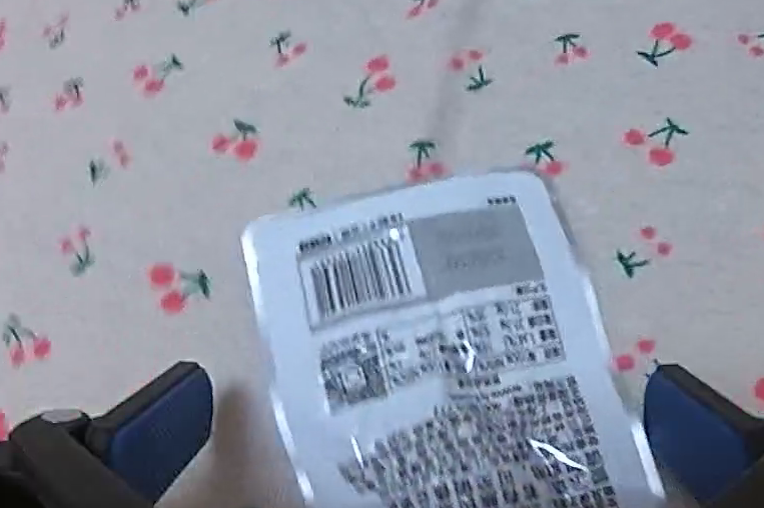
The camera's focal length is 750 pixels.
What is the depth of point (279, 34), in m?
0.23
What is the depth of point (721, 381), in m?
0.15
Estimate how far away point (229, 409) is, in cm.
16.5
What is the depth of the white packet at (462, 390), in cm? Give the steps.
Real span ≈ 7.4 cm
Opposite edges: (279, 424), (609, 363)
Span in the image = √((609 − 279)² + (424 − 363)²) = 336 px
Distance from the camera = focal length × real span / span in the image = 750 × 7.4 / 336 = 16.5 cm
